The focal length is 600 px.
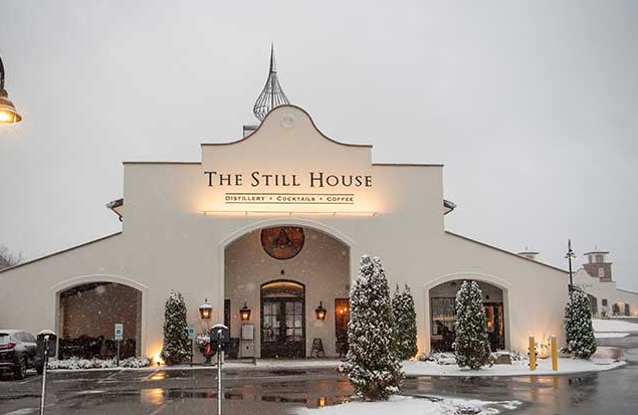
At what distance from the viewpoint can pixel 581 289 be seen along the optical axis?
21696mm

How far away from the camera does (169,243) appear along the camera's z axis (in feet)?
73.0

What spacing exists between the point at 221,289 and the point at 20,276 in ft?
23.4

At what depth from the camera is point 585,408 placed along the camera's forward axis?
36.2 ft

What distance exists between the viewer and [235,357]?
2421 centimetres

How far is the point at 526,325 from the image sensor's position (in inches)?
899

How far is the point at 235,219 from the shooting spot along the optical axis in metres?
22.6

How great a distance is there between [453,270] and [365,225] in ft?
12.4

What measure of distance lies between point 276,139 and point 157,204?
5.09m

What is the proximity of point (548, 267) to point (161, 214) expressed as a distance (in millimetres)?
14819

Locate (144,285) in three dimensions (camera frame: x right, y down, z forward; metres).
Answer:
(-6.32, 2.84, 21.91)

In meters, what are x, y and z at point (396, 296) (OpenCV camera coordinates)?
(2.80, 3.24, 21.82)

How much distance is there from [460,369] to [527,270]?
251 inches

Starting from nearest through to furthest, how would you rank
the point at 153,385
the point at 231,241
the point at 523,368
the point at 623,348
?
the point at 153,385, the point at 523,368, the point at 231,241, the point at 623,348

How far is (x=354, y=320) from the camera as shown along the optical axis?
40.8 feet

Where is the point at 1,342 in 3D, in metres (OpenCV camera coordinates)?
(-9.16, 3.89, 17.49)

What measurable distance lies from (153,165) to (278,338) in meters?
8.58

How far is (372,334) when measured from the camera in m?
12.1

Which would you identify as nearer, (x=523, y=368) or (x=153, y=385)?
(x=153, y=385)

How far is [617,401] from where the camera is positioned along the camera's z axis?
38.7 feet

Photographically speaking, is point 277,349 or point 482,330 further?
point 277,349

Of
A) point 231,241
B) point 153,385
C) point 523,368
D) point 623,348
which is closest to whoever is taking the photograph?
point 153,385

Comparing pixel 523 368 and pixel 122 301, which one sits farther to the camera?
pixel 122 301
